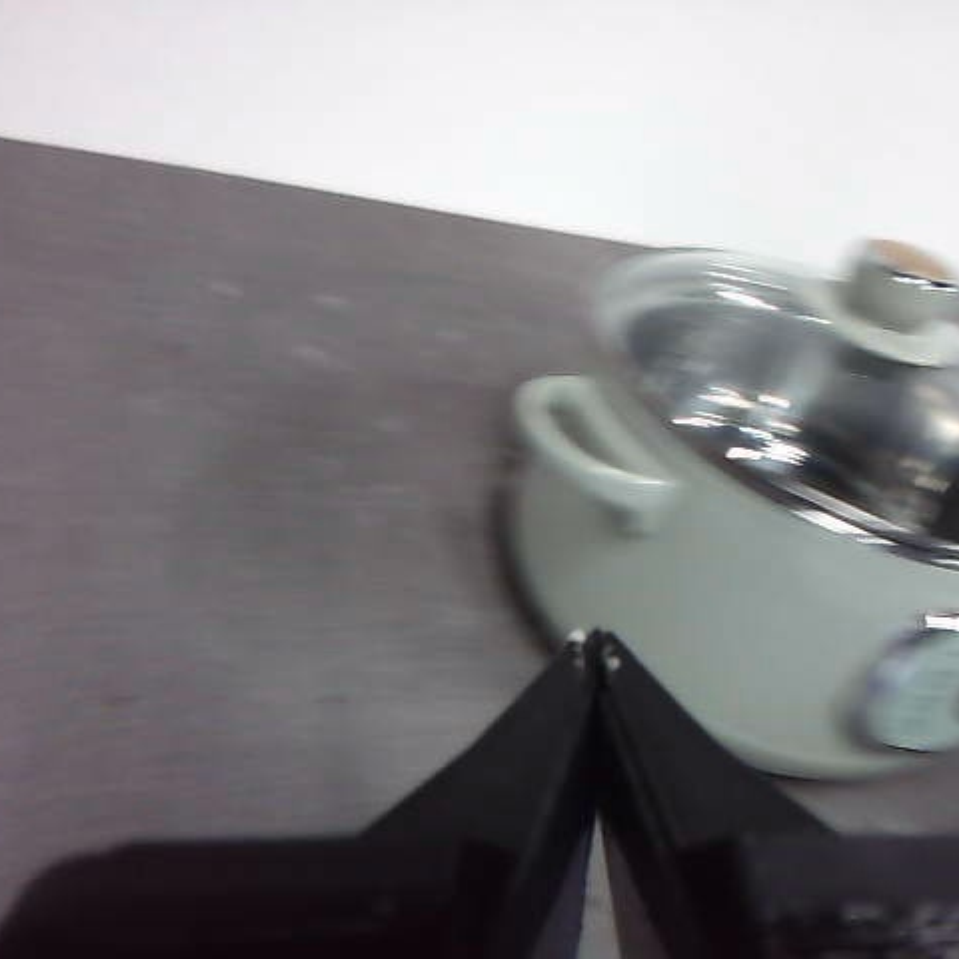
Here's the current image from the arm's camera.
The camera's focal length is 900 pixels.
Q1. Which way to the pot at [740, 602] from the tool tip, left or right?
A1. Right

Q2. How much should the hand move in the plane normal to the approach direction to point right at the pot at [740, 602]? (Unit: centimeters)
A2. Right 5.2 centimeters; down 8.2 centimeters

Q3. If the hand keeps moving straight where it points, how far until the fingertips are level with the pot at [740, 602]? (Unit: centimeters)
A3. 17.2 centimeters

